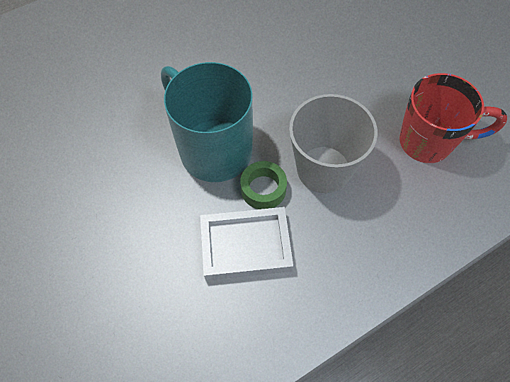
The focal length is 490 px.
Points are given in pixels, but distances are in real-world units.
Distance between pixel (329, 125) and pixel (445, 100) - 13.2 centimeters
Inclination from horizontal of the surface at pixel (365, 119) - 80°
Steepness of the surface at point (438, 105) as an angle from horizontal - 84°
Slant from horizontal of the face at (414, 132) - 85°
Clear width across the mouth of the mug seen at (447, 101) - 6.7 centimeters
